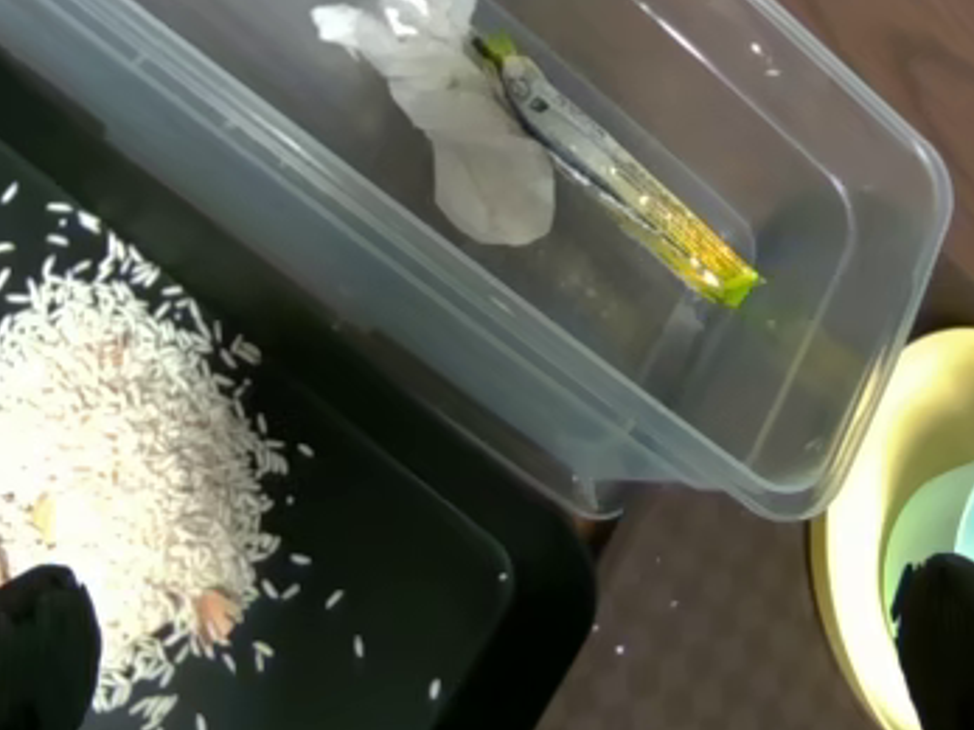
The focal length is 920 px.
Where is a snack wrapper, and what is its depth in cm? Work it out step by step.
Pixel: (610, 181)
Edge pixels: (479, 51), (743, 299)
Apparent size = sqrt((743 - 479)^2 + (299 - 51)^2) = 362 px
Physical size: about 12.9 cm
Depth = focal length * physical size / apparent size = 920 * 12.9 / 362 = 32.8 cm
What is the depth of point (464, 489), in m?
0.301
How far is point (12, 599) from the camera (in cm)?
8.3
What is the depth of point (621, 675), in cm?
31.1
